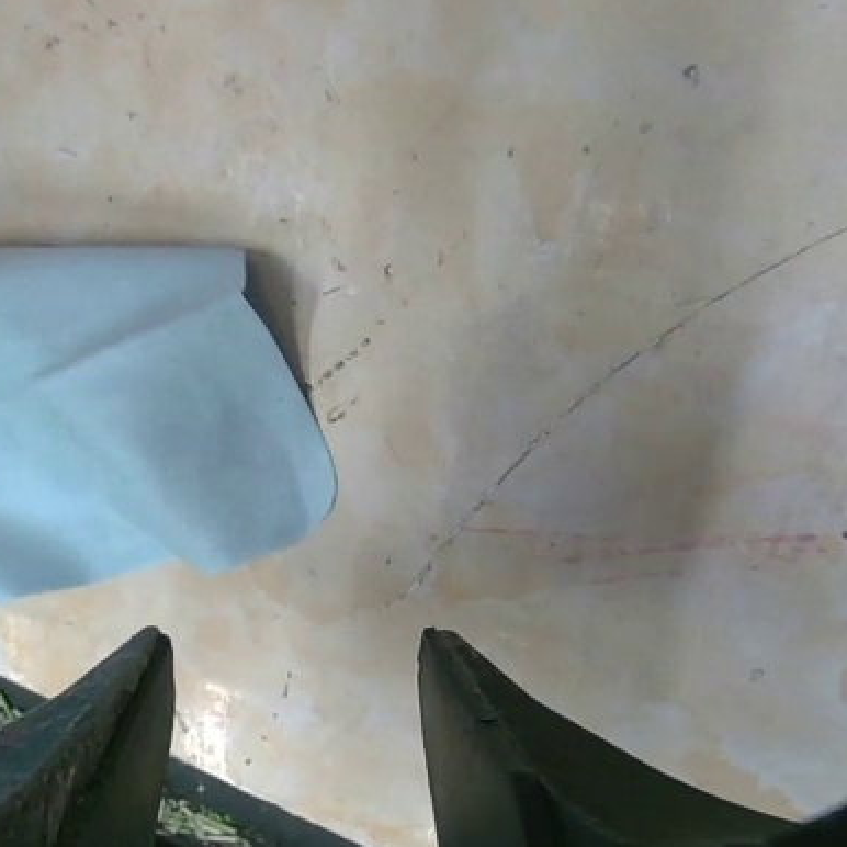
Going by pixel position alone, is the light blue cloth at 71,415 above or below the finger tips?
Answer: above
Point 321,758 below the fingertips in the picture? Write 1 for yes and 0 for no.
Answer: 1
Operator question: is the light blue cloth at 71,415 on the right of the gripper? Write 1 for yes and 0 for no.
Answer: 0
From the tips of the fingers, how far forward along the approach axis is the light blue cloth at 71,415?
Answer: around 0.048 metres
